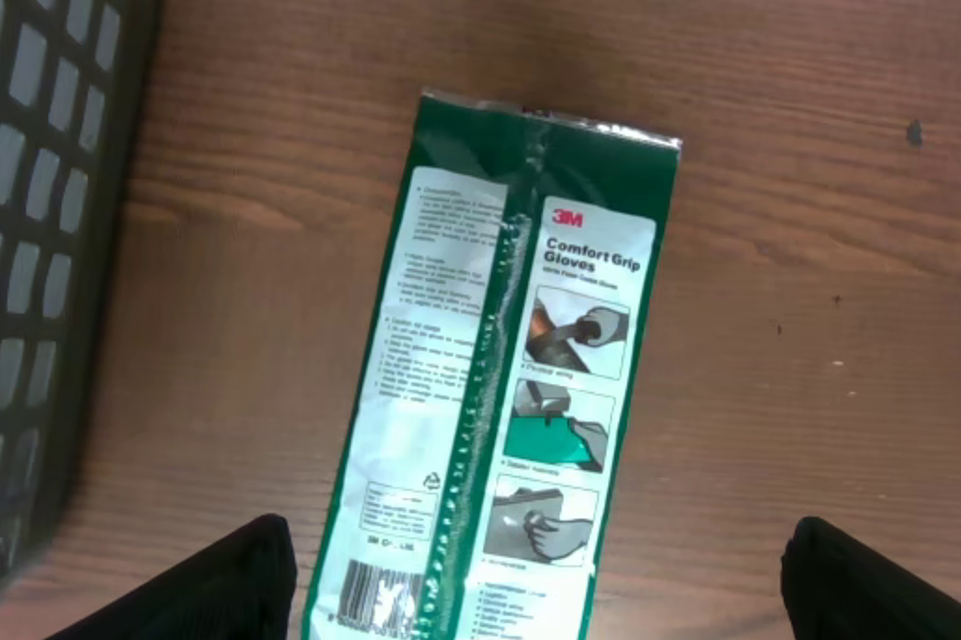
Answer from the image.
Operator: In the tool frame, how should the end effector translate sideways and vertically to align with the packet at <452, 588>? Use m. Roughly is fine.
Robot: left: 0.04 m, down: 0.17 m
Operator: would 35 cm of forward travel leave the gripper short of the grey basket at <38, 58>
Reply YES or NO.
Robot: NO
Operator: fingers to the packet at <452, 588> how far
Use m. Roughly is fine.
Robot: 0.23 m
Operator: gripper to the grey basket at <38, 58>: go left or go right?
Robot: left
